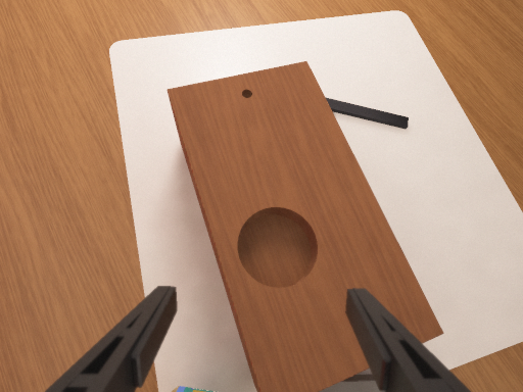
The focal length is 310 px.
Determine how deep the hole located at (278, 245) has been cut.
roughly 1.6cm
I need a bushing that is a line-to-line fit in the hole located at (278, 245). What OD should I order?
roughly 4.9cm
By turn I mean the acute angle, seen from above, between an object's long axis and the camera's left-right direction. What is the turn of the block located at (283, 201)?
roughly 70 deg
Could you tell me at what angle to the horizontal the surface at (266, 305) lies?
roughly 0 deg
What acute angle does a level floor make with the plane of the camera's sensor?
roughly 22 deg
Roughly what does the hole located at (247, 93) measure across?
roughly 0.8cm
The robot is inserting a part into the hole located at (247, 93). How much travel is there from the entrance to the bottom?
roughly 0.4cm
